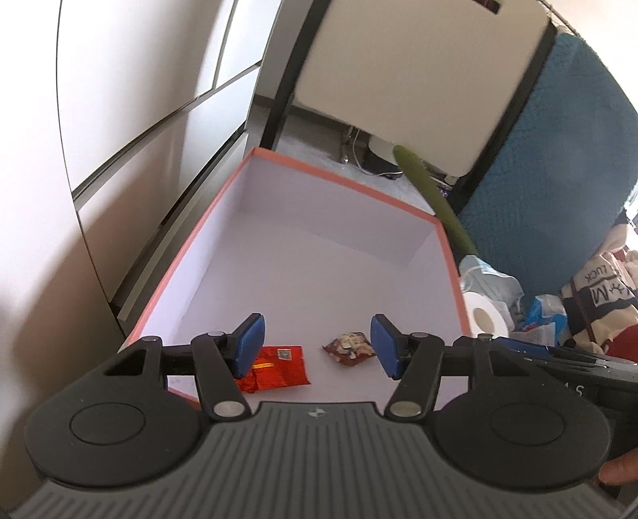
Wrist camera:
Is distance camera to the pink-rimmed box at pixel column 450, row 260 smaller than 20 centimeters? No
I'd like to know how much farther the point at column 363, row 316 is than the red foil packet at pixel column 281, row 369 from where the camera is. About 10.7 centimeters further away.
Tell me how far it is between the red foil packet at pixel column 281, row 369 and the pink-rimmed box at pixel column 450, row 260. roughly 26.2 centimeters
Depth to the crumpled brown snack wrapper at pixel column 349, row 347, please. The crumpled brown snack wrapper at pixel column 349, row 347 sits about 34.4 centimeters away.
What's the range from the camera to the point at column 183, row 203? Approximately 60.1 centimeters.
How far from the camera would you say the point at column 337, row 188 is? Depth: 43.1 centimeters.
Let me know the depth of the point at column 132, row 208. I'd estimate 37.2 centimeters.
